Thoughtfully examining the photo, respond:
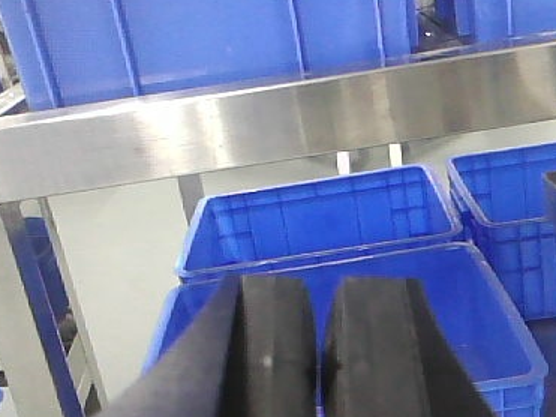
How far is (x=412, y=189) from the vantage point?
1339mm

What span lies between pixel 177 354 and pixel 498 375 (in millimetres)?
830

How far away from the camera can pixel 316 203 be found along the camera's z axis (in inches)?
52.39

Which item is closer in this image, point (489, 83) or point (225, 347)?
point (225, 347)

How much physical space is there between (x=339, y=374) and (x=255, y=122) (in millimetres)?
470

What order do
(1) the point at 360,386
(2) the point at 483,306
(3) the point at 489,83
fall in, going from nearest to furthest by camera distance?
(1) the point at 360,386
(3) the point at 489,83
(2) the point at 483,306

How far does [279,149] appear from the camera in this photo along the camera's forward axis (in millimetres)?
563

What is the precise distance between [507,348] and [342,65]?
42.3cm

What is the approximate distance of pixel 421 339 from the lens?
10.0 centimetres

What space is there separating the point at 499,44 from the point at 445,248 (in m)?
0.502

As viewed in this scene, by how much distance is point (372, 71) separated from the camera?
0.543m

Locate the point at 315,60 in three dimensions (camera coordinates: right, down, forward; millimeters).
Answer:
(30, -118, 583)

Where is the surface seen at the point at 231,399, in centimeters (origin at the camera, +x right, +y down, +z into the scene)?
(-0.5, 2.2, 8.8)

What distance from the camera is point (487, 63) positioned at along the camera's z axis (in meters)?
0.539

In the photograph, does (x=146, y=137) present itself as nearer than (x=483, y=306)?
Yes

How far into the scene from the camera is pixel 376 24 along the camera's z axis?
1.865 feet

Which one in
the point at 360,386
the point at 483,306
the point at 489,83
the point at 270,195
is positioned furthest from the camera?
the point at 270,195

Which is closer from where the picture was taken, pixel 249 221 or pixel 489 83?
pixel 489 83

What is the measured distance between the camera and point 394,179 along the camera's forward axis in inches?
52.25

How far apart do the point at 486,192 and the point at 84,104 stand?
3.002ft

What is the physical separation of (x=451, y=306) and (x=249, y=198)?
1.443 feet

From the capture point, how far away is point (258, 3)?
56.8cm

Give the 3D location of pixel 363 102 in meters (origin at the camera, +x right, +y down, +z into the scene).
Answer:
(0.064, -0.080, 0.550)
